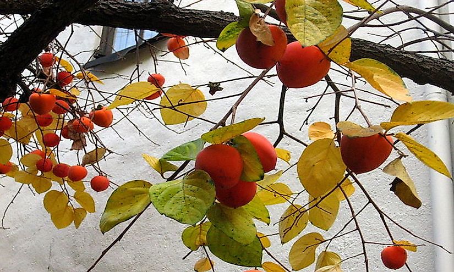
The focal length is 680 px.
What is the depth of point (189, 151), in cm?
98.6
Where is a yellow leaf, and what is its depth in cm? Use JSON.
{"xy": [381, 78], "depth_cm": 92.8}
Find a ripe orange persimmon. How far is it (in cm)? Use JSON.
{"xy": [365, 152], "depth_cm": 88.8}
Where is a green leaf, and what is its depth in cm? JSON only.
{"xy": [185, 197], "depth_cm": 87.1}
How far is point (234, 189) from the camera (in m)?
0.934
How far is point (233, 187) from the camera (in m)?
0.934
